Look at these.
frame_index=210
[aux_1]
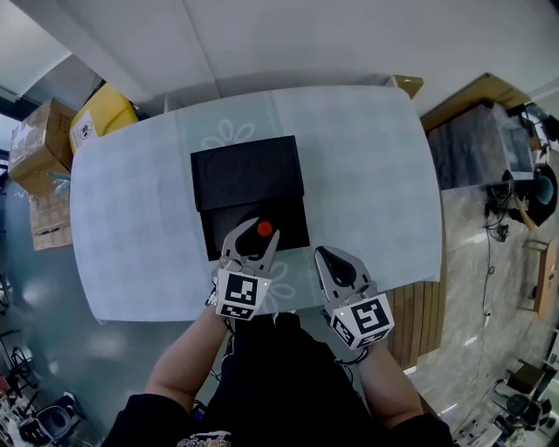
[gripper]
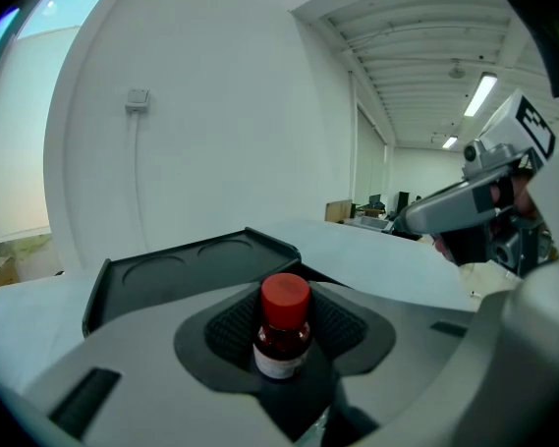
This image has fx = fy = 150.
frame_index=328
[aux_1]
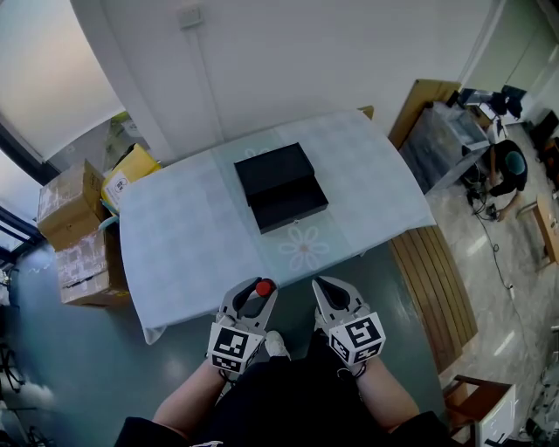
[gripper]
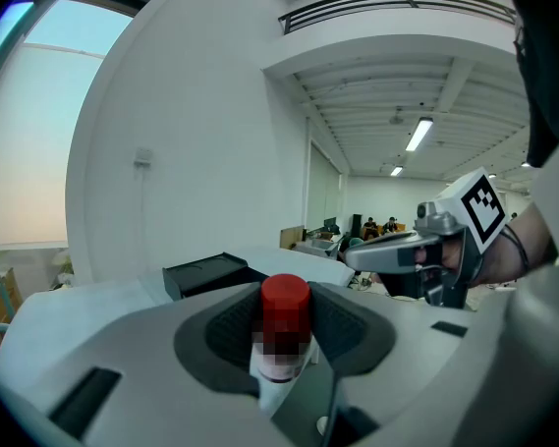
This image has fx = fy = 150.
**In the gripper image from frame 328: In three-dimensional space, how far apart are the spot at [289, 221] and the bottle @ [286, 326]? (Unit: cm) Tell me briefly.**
approx 175.2 centimeters

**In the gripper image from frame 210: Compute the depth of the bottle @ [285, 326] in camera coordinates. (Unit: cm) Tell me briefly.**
Close to 9.7 centimeters.

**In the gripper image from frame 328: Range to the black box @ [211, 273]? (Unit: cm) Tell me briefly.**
About 42.1 centimeters.

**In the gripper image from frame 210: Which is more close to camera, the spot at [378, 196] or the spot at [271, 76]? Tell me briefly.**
The spot at [271, 76].

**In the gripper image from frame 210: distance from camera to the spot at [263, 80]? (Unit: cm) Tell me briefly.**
60.4 centimeters from the camera.

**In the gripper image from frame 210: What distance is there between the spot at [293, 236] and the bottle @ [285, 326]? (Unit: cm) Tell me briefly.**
Around 36.8 centimeters, point to point.

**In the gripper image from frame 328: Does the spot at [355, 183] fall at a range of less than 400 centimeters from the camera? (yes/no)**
No

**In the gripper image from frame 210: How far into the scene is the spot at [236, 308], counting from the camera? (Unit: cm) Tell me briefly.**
Maybe 8.4 centimeters.

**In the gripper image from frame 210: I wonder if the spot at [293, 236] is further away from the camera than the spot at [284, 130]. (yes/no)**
No

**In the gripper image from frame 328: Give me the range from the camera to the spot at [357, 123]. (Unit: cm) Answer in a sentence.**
It's roughly 217.4 centimeters from the lens.

